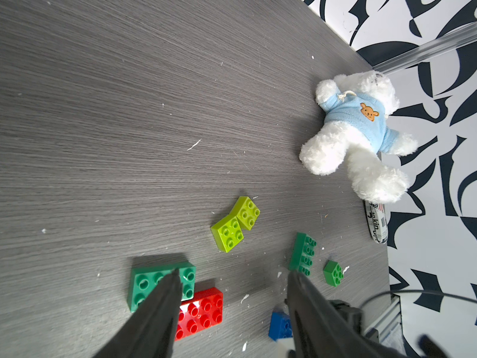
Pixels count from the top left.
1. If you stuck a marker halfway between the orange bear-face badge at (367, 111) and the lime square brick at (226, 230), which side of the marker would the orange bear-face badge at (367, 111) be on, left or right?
Right.
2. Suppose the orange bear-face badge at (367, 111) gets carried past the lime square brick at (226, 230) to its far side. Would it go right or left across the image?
Left.
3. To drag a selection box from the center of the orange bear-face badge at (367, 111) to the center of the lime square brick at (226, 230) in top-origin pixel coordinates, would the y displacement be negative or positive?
Positive.
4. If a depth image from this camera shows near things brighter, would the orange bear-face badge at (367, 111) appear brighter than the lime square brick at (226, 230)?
No.
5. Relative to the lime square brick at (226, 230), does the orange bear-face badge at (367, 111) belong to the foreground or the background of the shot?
The background.
